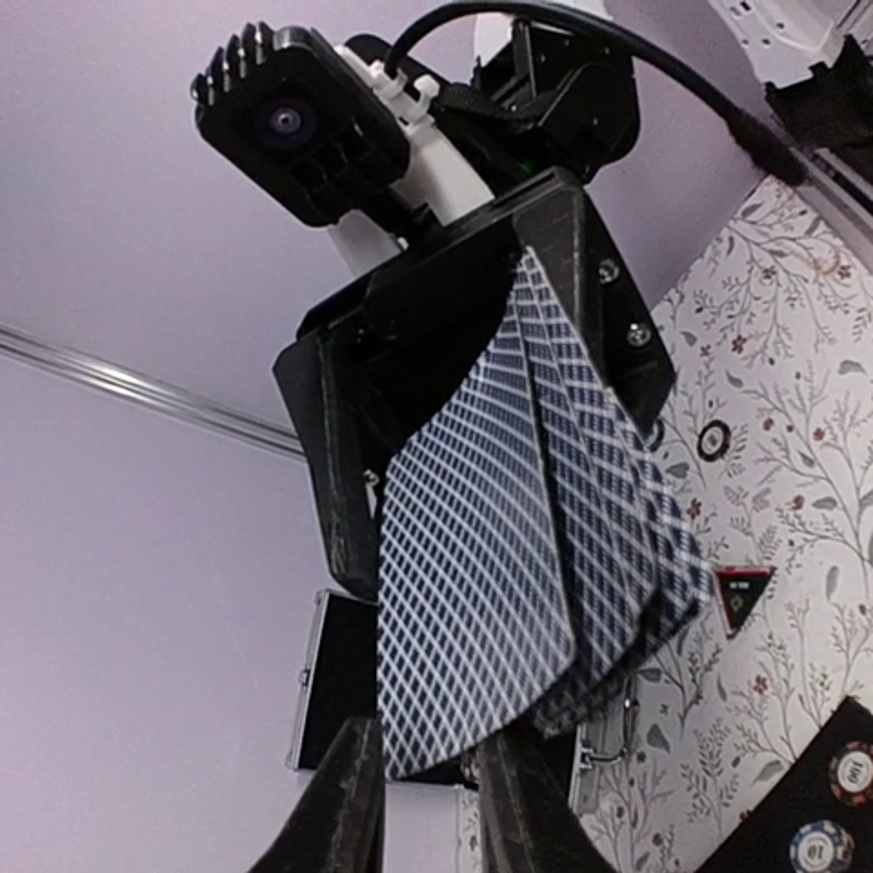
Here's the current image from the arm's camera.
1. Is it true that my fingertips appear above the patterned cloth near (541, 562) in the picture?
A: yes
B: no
B
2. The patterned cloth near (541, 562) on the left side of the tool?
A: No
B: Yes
A
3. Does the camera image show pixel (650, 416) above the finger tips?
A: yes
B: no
A
